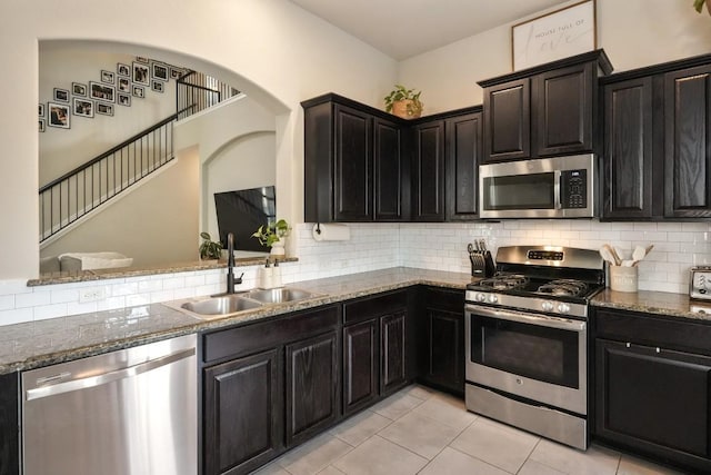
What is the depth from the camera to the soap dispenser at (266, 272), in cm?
283.4
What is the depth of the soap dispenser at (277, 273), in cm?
286.1
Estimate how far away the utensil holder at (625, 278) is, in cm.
268.0
